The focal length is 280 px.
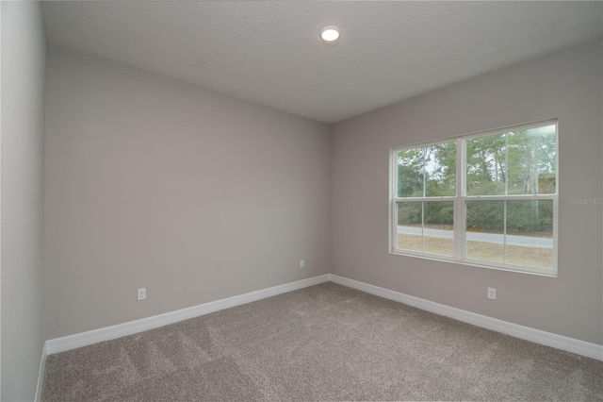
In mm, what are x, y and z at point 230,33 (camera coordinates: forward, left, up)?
(2211, 571, 1343)

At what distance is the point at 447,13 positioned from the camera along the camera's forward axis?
198 centimetres

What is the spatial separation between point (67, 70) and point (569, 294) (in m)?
4.80

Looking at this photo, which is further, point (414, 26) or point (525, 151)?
point (525, 151)

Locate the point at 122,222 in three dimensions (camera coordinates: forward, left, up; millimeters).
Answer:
(2666, 1729, -205)

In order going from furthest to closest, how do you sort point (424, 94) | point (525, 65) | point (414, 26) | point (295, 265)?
point (295, 265) → point (424, 94) → point (525, 65) → point (414, 26)

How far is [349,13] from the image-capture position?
6.52 ft

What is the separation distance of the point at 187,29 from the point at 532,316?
3.94 meters

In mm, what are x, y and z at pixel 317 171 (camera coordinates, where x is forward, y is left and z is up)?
(4496, -269, 485)

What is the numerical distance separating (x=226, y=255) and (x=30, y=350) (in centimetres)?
194

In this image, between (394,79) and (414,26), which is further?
(394,79)

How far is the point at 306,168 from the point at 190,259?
2.16m

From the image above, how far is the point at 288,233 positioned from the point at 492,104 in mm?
2899

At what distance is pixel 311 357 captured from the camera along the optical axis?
2.31m

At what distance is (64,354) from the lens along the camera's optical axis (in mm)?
2312

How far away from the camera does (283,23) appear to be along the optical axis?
82.3 inches

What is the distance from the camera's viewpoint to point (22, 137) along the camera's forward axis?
50.9 inches

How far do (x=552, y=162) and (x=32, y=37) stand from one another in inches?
158

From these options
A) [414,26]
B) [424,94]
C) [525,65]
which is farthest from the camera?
[424,94]

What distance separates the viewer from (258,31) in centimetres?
219

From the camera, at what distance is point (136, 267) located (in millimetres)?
2746

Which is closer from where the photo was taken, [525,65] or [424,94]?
[525,65]

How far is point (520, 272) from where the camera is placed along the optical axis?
2.67 metres
